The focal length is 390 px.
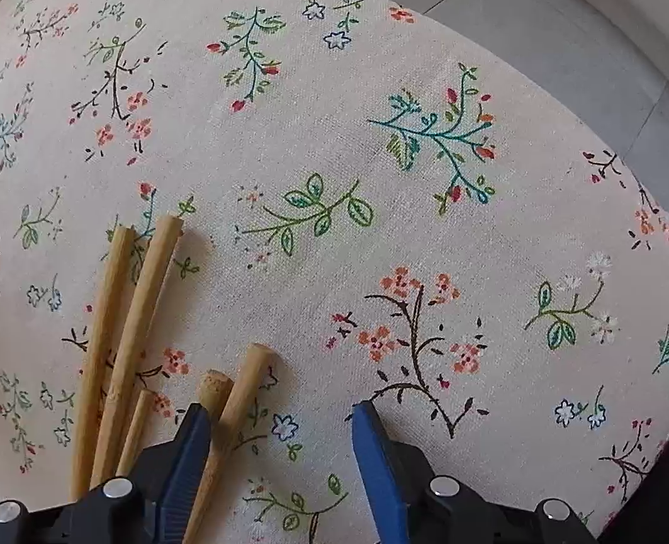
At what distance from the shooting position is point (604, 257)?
11.4 centimetres

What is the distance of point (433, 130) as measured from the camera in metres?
0.124

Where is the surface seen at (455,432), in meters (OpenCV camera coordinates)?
(0.041, 0.050, 0.115)

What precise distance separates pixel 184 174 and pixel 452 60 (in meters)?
0.109

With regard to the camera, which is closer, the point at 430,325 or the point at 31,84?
the point at 430,325

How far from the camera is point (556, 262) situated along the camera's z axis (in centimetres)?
11.6

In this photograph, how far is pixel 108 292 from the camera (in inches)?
4.98

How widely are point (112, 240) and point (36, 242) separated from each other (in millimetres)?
52

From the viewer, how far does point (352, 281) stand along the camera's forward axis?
12.2 cm

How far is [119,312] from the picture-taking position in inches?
5.08

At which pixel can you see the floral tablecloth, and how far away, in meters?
(352, 155), 0.126 meters

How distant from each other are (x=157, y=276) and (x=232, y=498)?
0.278 ft

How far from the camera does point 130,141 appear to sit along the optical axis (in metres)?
0.136

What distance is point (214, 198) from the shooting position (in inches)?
5.11

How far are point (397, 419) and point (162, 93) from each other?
0.152 m

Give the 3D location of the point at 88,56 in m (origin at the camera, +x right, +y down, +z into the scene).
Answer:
(-0.117, -0.115, 0.145)

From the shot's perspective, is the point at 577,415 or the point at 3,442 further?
the point at 3,442
